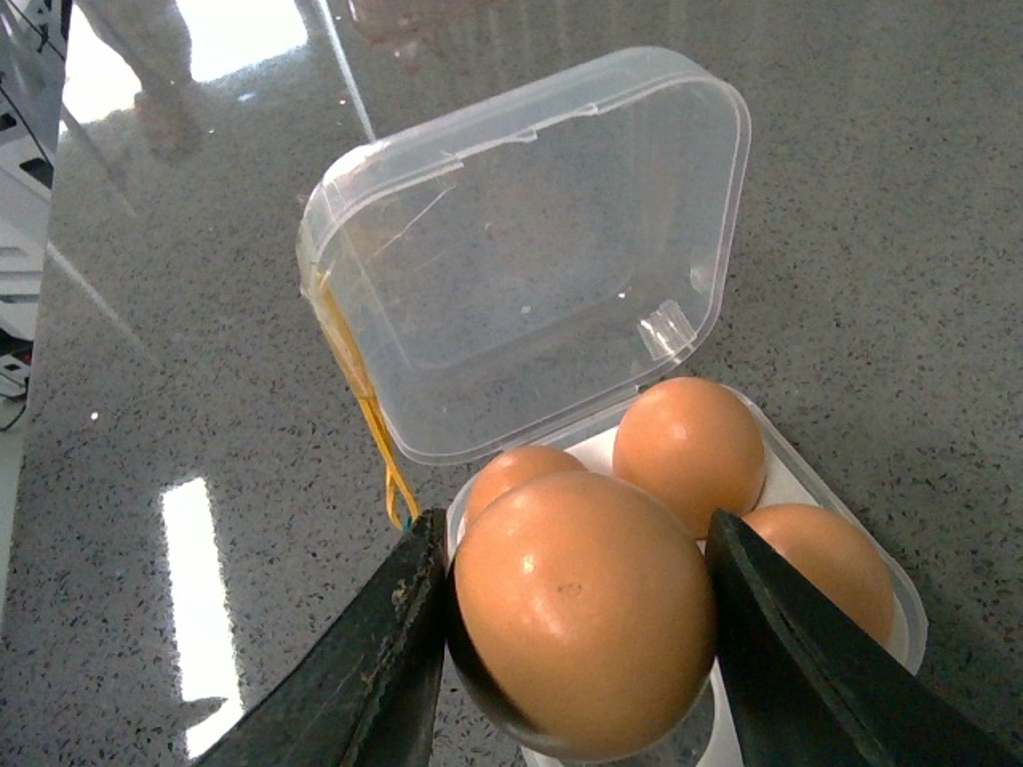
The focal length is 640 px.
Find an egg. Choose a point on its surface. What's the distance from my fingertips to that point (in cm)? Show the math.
Where the fingertips would meet: at (562, 534), depth ≈ 10.0 cm
Egg: at (688, 443), depth ≈ 16.9 cm
Forward = object depth - fingertip depth = 16.9 - 10.0 = 6.9 cm
Right of the fingertips ≈ 3.9 cm
Down from the fingertips ≈ -0.9 cm
Total distance = √(forward² + right² + down²) = √(6.9² + 3.9² + (-0.9)²) = 8.0 cm
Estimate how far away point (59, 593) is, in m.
0.247
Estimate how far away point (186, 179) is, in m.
0.472
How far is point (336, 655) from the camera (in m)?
0.067
